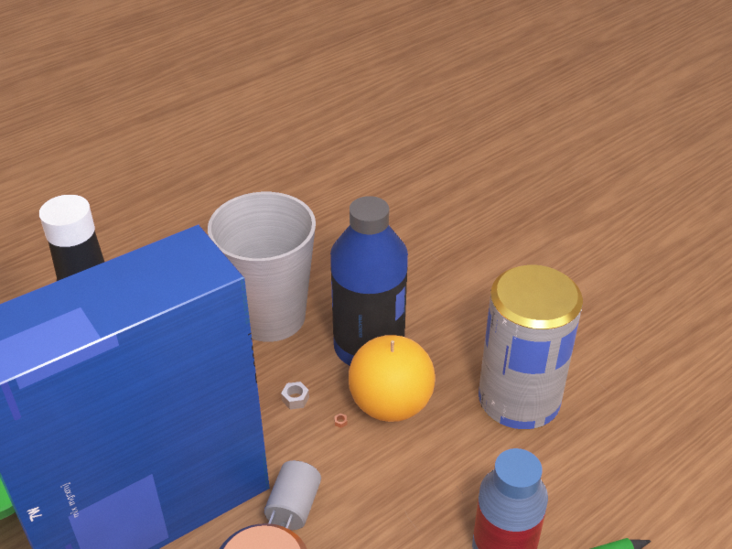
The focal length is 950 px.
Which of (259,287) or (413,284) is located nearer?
(259,287)

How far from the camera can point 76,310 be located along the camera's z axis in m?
0.542

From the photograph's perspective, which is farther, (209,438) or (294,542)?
(209,438)

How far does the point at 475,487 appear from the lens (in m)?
0.711

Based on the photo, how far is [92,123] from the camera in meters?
1.064

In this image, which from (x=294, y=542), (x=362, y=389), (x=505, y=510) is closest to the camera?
(x=294, y=542)

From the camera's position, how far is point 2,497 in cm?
70.0

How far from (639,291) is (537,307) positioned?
0.227 metres

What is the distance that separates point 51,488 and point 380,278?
281 millimetres

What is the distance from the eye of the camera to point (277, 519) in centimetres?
67.7

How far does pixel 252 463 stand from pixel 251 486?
26mm

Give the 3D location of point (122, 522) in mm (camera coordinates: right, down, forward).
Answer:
(-161, 163, 630)

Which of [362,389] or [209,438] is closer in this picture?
[209,438]

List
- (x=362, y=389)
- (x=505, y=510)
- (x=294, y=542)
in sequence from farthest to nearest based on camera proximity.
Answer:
(x=362, y=389) → (x=505, y=510) → (x=294, y=542)

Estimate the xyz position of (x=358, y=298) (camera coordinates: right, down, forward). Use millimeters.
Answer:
(-6, 19, 741)

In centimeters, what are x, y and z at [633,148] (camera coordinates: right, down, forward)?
(28.8, -13.5, 102.7)

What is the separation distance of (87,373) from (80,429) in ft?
0.141

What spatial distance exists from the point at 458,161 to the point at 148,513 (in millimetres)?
524

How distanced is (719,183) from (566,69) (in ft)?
0.837

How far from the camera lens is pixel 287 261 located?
2.455ft

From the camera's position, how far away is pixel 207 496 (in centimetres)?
66.9

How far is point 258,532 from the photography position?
1.739 ft

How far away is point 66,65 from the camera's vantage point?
115.5 cm
